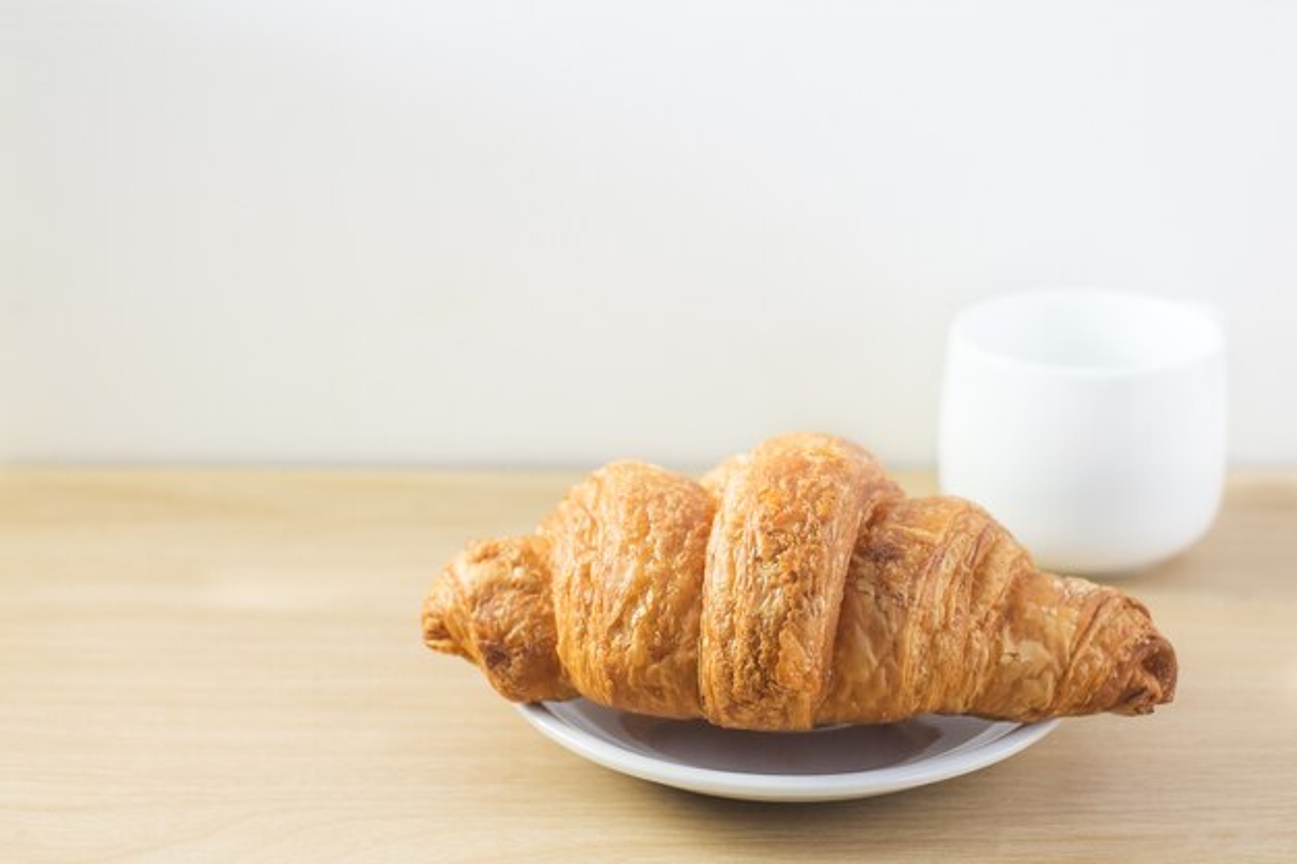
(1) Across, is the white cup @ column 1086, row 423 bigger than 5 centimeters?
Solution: yes
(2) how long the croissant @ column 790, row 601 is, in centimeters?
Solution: I make the croissant @ column 790, row 601 about 16.0 centimeters.
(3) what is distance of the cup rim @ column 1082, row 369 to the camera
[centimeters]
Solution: 71.8 centimeters.
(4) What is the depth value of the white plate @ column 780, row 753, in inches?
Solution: 24.7 inches, roughly.
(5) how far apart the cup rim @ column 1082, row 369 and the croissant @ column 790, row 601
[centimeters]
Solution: The distance is about 16.0 centimeters.
